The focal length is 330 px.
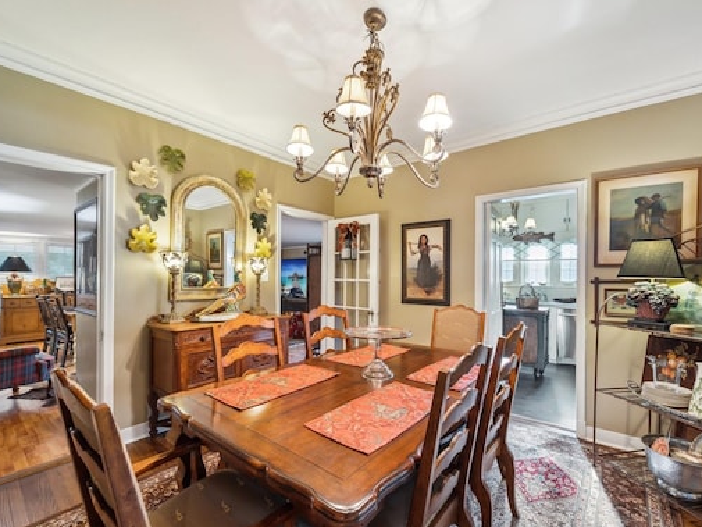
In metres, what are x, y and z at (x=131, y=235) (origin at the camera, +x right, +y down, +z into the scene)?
(-1.69, -0.21, 2.61)

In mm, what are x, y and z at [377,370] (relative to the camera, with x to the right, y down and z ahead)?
(147, 587, 1787)

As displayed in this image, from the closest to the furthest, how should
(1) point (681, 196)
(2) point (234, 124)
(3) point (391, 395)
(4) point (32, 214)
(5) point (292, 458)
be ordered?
(5) point (292, 458) < (3) point (391, 395) < (1) point (681, 196) < (2) point (234, 124) < (4) point (32, 214)

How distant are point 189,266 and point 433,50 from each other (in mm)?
2517

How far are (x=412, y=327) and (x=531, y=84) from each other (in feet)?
7.91

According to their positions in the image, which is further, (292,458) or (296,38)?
(296,38)

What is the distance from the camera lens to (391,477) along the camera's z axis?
92 centimetres

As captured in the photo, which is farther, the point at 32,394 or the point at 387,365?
the point at 32,394

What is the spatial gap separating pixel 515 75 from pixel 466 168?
1.07 metres

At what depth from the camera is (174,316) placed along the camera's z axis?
8.87 ft

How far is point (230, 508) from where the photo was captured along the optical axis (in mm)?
1177

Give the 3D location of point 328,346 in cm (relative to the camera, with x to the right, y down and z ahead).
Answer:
(-28, 109, 428)

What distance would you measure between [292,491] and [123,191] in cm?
259

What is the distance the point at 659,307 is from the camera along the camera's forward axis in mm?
2039

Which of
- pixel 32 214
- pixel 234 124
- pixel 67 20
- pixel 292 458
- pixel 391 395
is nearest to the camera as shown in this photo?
pixel 292 458

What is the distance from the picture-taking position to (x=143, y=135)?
8.89ft

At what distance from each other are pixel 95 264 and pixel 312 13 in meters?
2.53

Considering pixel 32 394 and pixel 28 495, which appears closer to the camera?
pixel 28 495

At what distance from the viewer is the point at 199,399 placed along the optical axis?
147cm

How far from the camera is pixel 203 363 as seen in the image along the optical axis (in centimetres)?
262

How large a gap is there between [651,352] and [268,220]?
11.3 ft

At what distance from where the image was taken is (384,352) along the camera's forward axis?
227cm

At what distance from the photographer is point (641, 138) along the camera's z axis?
8.03 ft
